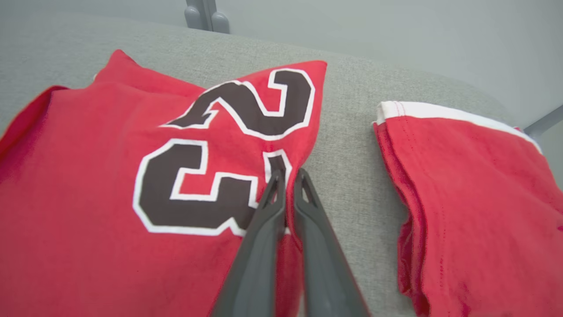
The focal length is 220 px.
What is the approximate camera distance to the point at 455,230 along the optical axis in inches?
4.88

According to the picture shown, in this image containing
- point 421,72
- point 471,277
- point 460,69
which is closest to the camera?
point 471,277

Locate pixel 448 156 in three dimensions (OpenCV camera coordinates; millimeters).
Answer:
(117, 0, 150)

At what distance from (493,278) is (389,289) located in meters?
0.057

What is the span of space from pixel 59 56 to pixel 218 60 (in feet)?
0.513

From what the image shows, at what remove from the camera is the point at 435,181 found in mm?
136

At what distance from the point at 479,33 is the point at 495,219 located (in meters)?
0.545

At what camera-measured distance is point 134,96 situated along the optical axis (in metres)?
0.140

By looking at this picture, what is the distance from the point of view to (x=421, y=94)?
242 mm

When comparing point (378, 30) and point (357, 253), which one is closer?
point (357, 253)

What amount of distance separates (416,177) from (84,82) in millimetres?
279

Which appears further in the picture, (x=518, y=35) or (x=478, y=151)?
(x=518, y=35)

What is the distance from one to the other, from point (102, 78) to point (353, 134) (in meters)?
0.203

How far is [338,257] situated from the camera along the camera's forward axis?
6.1cm

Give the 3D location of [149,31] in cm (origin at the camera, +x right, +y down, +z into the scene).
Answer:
(-15.2, -14.5, 24.8)

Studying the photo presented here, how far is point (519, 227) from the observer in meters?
0.125

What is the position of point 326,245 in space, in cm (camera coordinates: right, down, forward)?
(1.4, 2.6, 6.5)

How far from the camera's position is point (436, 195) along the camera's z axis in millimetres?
130

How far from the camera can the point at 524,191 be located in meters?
0.141

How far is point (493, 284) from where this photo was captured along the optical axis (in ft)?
0.379

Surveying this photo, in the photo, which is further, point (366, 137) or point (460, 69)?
point (460, 69)

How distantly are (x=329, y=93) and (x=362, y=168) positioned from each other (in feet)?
0.287

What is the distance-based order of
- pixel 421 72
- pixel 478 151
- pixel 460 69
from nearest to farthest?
pixel 478 151 → pixel 421 72 → pixel 460 69
